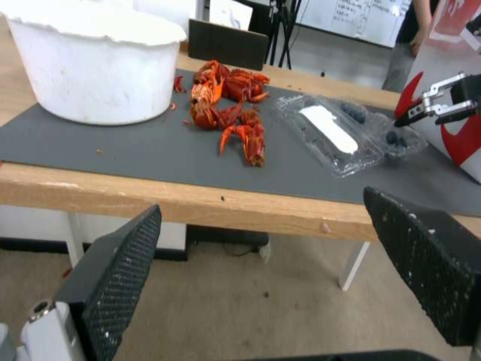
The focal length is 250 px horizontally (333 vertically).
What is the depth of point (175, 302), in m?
1.044
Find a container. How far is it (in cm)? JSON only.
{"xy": [351, 133], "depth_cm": 40.2}
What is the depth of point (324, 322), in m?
1.119
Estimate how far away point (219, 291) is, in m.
1.121
